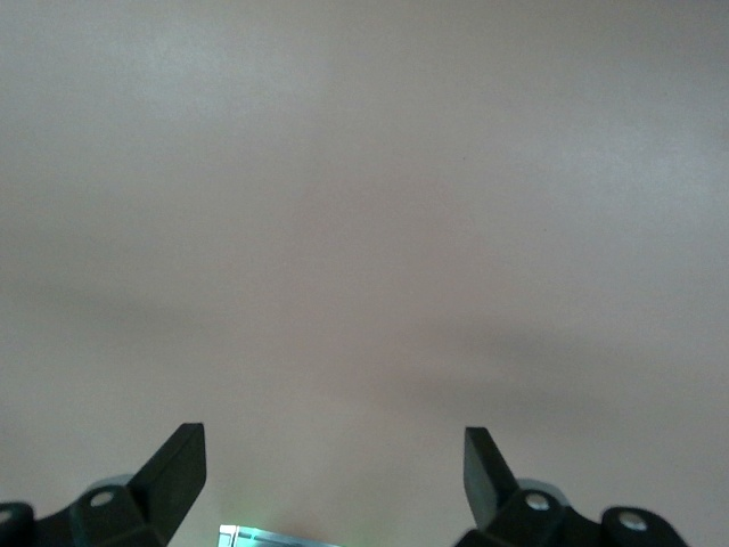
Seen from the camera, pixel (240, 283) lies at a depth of 55 centimetres.
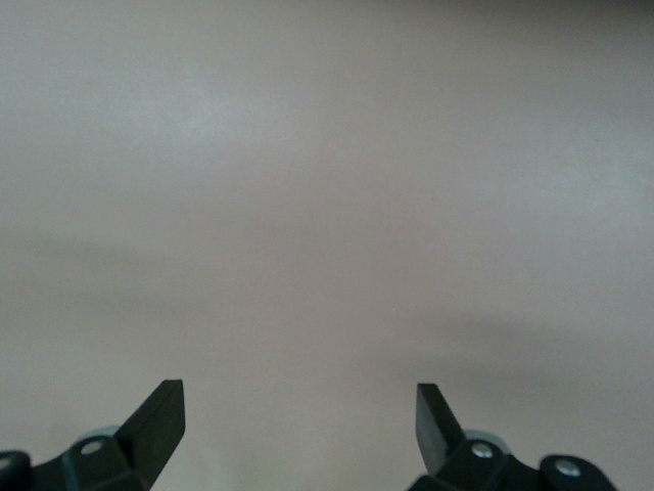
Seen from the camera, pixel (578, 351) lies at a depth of 58 centimetres.
